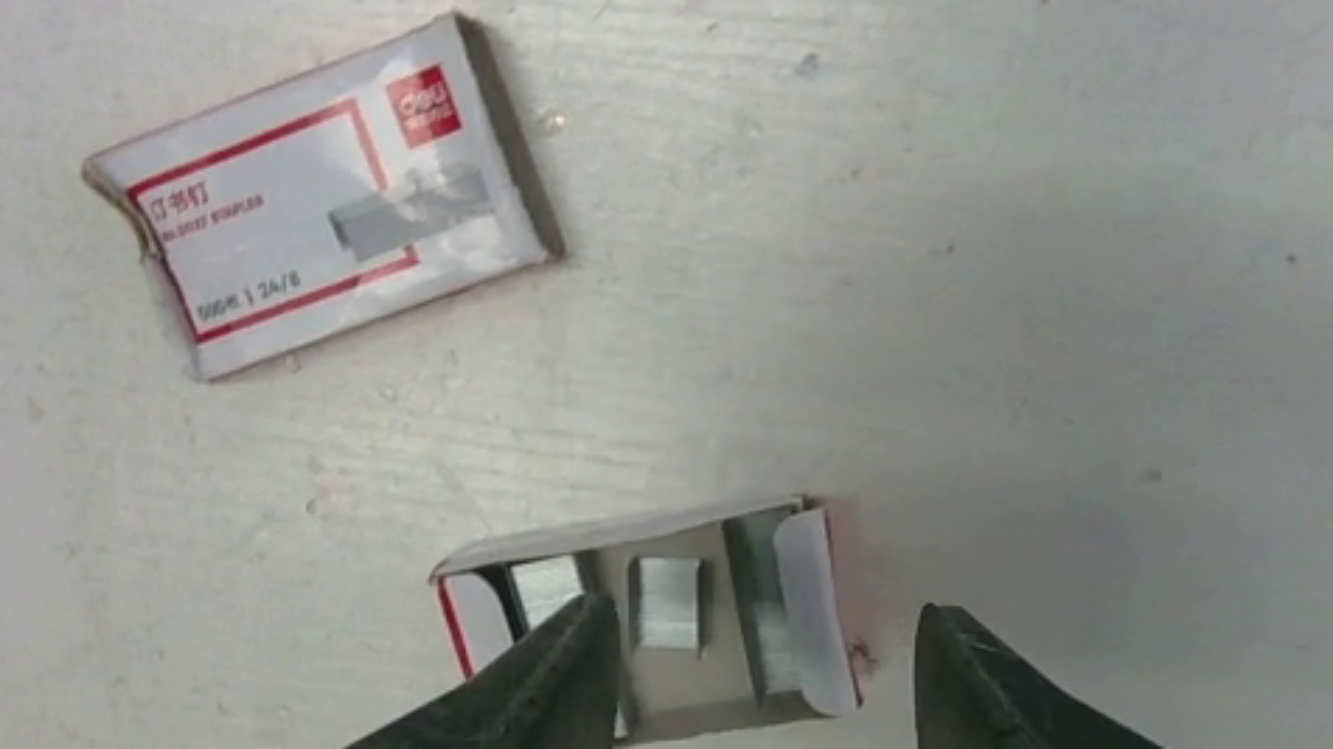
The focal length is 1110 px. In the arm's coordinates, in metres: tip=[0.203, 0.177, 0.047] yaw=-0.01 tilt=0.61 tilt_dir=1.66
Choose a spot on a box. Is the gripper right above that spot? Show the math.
Box: at (719, 587)
Where the gripper would land: (785, 527)
Gap right in the image ≈ -0.012 m
Gap up in the image ≈ -0.011 m
Image right, in the arm's axes = (cos(yaw), sin(yaw)) = (cos(-0.01), sin(-0.01)) = (1.000, -0.010)
Image up, in the arm's axes = (-sin(yaw), cos(yaw)) = (0.010, 1.000)
Move = gap right · image right + gap up · image up = -0.012 · (1.000, -0.010) + (-0.011) · (0.010, 1.000) = (-0.012, -0.011) m
New position = tip + move = (0.203, 0.177) + (-0.012, -0.011) = (0.191, 0.166) m
Length of the move = √((-0.012)² + (-0.011)²) = 0.016 m
Lined up (within 0.02 m)? 0.016 < 0.02, so yes
